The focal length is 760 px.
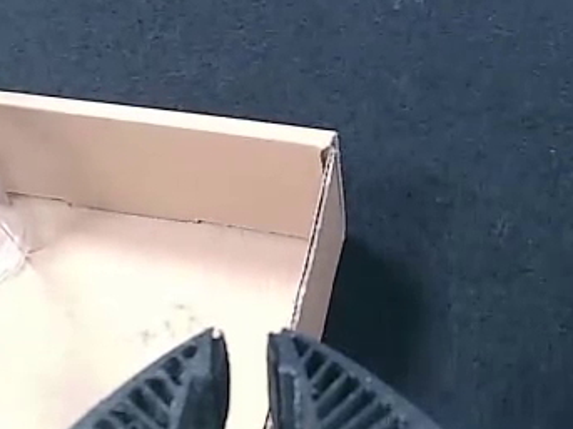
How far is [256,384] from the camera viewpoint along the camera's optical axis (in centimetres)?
20.5

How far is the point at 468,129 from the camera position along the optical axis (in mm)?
260

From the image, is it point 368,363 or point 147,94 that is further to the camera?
point 147,94

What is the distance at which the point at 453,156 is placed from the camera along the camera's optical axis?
25.5 centimetres

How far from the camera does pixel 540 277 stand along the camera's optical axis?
227 millimetres

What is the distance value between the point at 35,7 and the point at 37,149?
11.2 centimetres

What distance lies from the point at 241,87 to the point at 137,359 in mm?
110

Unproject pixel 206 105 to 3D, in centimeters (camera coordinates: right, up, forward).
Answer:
(-3.0, 4.0, 28.3)

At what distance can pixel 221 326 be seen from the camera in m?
0.233

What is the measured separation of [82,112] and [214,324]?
0.243ft

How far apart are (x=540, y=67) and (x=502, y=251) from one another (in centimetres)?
7.7

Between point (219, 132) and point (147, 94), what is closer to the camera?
point (219, 132)

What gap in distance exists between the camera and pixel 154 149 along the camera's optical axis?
0.741 ft

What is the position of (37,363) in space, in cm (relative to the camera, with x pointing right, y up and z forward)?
(-7.7, -4.6, 23.6)

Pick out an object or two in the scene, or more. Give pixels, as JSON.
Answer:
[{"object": "cardboard box", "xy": [314, 242]}]

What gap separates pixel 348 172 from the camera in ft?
0.847

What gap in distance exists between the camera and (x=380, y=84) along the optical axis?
0.276m

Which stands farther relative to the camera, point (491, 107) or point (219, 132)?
point (491, 107)
